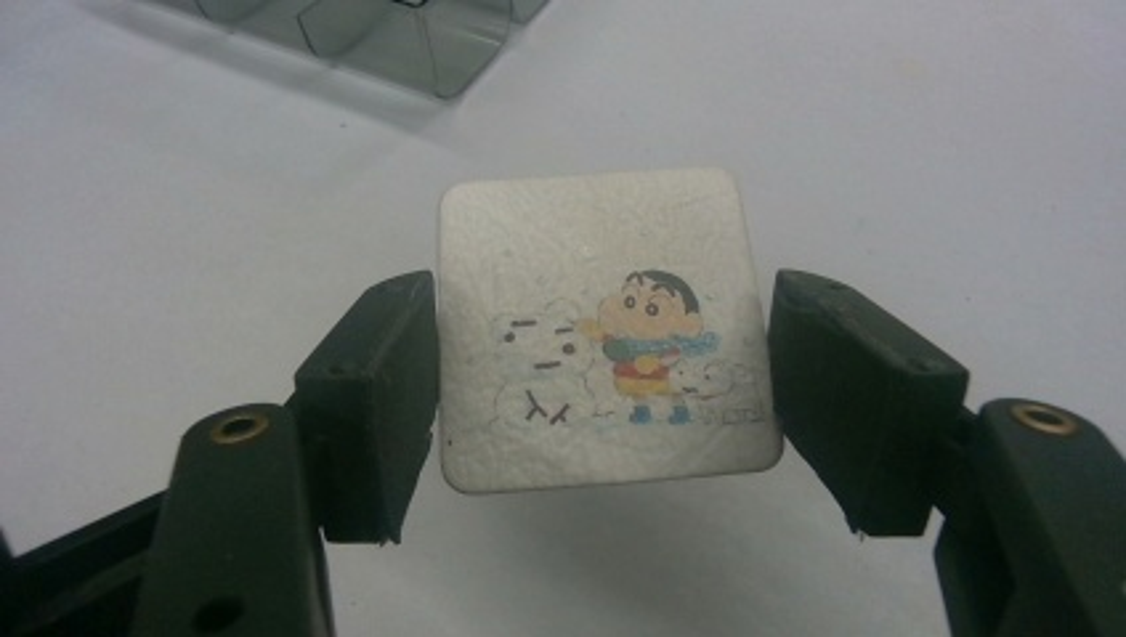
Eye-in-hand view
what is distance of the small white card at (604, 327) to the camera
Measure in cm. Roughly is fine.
9 centimetres.

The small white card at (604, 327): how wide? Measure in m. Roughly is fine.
0.05 metres.

